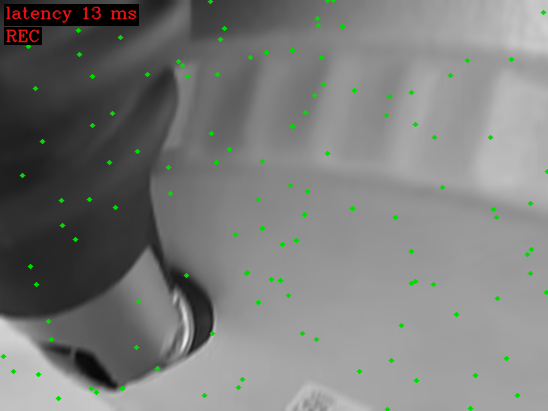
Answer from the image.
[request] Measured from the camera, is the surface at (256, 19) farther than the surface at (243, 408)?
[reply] No
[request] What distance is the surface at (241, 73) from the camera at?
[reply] About 0.076 m
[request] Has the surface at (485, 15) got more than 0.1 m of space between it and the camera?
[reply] No
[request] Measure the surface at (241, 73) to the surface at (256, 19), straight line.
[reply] About 0.007 m
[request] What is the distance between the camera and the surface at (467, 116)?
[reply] About 0.066 m
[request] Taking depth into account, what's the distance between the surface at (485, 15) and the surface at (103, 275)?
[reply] About 0.061 m
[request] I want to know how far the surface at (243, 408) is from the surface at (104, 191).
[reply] About 0.119 m
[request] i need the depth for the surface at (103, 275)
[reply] About 0.083 m
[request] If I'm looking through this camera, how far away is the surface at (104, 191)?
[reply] About 0.073 m
